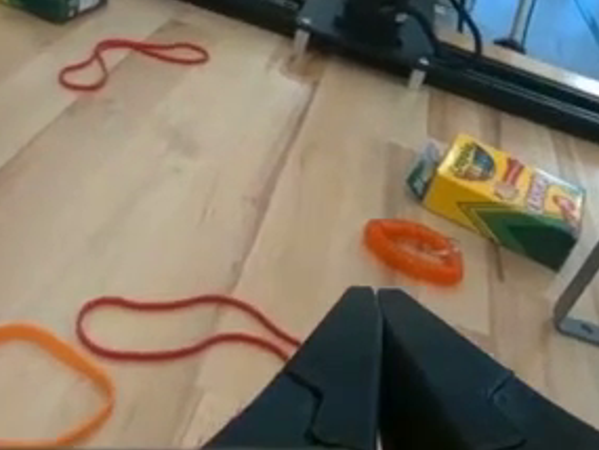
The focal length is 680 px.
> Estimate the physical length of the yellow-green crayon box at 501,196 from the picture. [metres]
0.114 m
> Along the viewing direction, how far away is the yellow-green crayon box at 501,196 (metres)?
0.430 m
